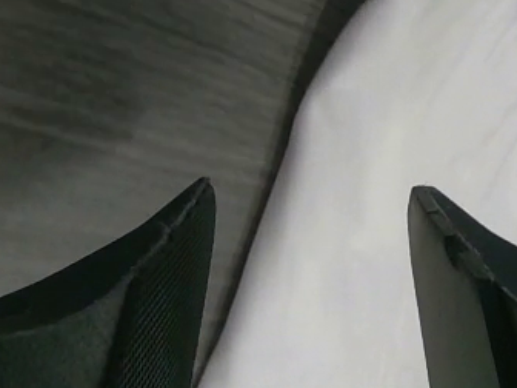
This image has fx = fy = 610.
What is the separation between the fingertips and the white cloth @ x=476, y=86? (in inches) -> 4.1 inches
